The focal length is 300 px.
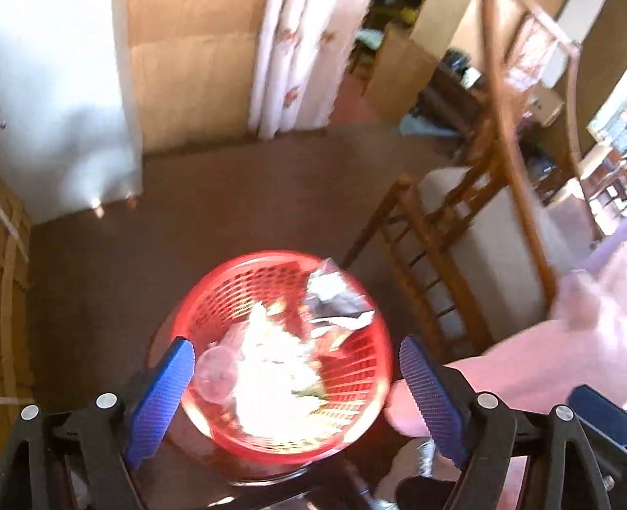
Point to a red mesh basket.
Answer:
(285, 357)

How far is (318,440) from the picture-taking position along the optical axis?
23.5 centimetres

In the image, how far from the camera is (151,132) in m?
1.106

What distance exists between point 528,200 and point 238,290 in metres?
0.439

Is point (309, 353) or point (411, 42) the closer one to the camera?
point (309, 353)

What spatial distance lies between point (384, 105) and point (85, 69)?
72.90 inches

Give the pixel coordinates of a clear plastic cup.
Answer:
[215, 372]

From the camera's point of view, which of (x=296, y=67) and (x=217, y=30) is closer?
(x=217, y=30)

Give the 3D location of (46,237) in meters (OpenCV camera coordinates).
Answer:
(-0.928, -0.064, 0.735)

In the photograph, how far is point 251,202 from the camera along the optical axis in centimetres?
108.0

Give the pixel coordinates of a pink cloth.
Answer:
[588, 338]

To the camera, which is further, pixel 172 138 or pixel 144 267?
pixel 172 138

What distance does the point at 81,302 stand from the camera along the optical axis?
0.683 m

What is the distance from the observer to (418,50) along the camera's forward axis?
4.749 feet

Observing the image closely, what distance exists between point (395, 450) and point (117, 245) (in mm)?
1054

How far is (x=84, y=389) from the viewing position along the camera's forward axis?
0.568m

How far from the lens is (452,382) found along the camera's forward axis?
8.2cm

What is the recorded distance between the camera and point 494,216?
54.3cm

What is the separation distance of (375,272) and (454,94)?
1152 millimetres

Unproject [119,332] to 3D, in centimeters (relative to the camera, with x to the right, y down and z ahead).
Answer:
(-53.7, 21.5, 68.4)

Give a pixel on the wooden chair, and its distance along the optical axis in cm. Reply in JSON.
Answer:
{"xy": [467, 250], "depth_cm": 52.4}

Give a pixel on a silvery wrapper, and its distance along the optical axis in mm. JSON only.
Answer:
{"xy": [336, 299], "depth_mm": 271}
